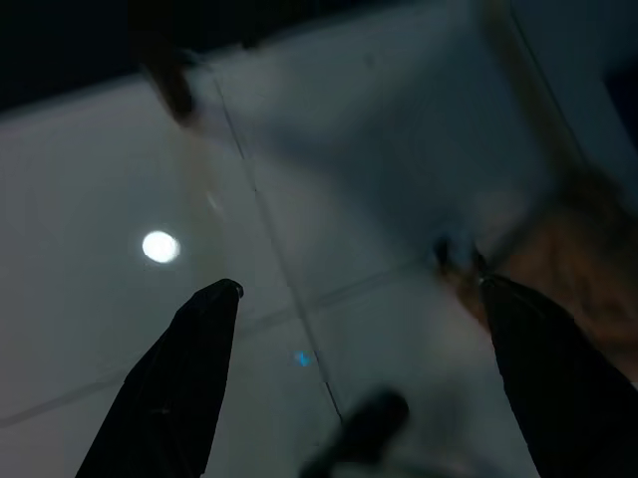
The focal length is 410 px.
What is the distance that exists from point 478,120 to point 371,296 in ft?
1.428

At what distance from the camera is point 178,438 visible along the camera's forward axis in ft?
0.224

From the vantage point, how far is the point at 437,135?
0.820 m

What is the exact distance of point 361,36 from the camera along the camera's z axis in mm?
827

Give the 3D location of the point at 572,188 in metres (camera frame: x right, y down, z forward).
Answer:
(0.497, -0.097, 0.812)

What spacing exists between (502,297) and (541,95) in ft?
2.922

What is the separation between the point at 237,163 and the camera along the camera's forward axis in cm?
72.5

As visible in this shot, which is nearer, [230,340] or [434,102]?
[230,340]

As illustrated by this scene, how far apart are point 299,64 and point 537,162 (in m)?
0.519

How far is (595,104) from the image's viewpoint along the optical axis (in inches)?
32.81

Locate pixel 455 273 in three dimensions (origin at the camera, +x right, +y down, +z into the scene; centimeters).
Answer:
(23.9, 6.7, 74.8)

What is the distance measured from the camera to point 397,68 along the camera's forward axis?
82.8 cm

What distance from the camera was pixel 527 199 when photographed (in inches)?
31.80

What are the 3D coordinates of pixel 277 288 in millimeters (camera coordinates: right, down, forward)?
(-79, 85, 672)

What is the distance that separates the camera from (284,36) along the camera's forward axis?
804 millimetres

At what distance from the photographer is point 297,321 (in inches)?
25.99

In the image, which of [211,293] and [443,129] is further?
[443,129]

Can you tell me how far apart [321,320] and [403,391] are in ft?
0.570

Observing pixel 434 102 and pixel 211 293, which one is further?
pixel 434 102

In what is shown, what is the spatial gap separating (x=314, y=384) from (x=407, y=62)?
650 millimetres

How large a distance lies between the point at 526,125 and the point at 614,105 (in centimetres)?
19.0
